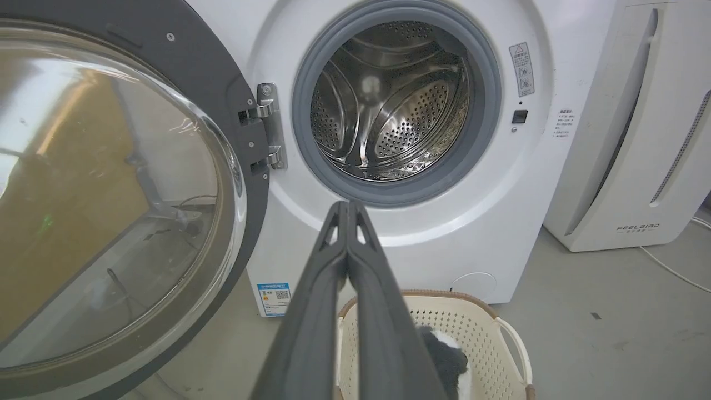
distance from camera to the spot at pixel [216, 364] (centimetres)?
58.2
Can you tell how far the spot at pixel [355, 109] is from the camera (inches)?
31.2
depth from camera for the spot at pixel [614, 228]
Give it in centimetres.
76.6
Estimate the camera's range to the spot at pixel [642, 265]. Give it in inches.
30.2
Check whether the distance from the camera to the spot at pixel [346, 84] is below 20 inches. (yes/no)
No.
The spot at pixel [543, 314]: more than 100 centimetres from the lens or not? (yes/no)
No.
